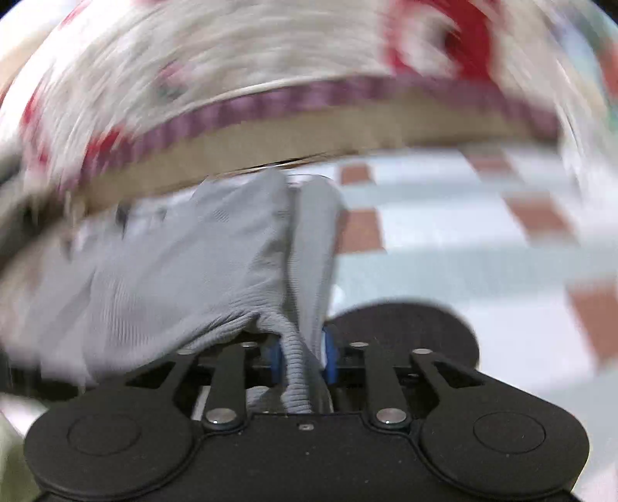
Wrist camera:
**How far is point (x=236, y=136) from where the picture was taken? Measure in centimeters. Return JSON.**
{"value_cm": 42.8}

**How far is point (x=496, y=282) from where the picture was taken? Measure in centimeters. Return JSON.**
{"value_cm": 17.7}

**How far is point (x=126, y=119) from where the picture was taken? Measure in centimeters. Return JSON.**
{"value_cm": 41.1}

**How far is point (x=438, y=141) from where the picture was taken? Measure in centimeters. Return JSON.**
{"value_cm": 38.1}

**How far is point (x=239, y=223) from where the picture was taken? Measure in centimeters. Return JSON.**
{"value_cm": 24.6}

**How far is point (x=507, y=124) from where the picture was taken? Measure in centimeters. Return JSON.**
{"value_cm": 32.7}

